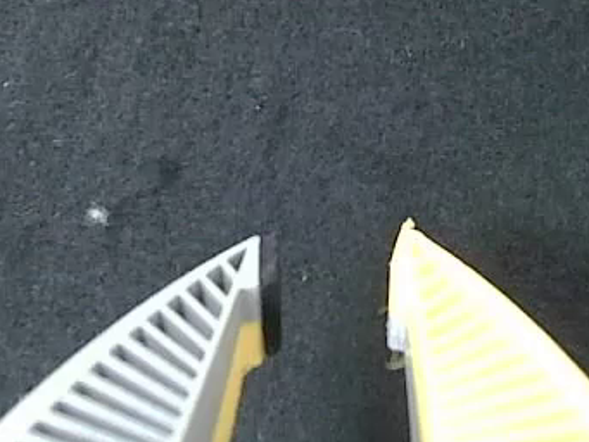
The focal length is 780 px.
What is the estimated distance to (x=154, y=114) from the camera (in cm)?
17.2

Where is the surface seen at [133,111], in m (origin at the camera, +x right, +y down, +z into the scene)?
(-0.035, -0.024, 0.173)

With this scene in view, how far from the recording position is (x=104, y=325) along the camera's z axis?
16.2cm

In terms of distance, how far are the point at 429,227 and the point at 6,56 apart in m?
0.103

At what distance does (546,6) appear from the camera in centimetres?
17.0

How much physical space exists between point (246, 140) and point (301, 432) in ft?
0.197

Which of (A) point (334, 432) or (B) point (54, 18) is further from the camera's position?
(B) point (54, 18)

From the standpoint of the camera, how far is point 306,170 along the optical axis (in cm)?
16.6

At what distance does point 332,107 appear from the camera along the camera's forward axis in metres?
0.169

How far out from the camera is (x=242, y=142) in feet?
0.553

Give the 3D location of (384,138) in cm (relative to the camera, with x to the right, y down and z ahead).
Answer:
(1.9, -1.7, 16.6)

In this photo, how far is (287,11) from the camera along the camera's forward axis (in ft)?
0.574

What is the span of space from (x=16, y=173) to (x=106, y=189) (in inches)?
0.80

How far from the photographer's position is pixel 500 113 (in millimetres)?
165

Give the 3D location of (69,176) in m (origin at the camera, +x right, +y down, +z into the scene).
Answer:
(-0.048, -0.010, 0.170)

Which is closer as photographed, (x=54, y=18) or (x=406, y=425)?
(x=406, y=425)

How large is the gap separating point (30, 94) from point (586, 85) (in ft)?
0.400

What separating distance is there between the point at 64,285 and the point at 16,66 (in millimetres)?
52

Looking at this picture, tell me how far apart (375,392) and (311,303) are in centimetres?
2.1

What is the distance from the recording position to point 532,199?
0.526ft
